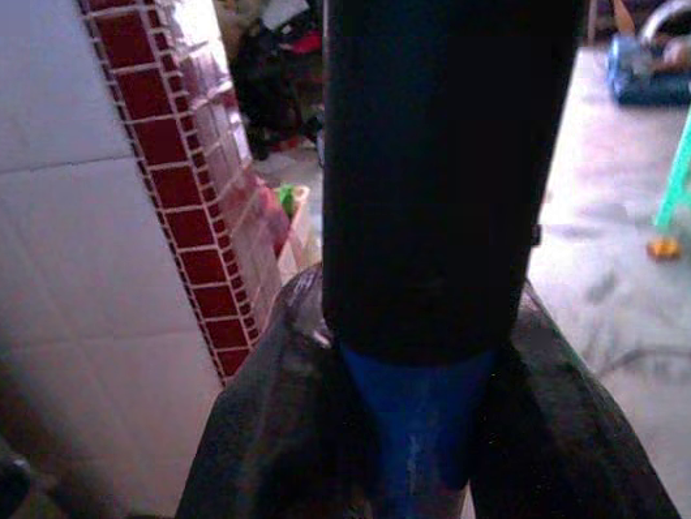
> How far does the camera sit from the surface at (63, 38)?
49.0 cm
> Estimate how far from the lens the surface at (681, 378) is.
108.4 cm
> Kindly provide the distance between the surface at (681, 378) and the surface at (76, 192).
116.2 cm
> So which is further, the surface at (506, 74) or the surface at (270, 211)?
the surface at (270, 211)
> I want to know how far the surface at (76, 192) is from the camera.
57.6 cm
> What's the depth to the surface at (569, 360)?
6.5 cm
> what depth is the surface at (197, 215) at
56.7 cm
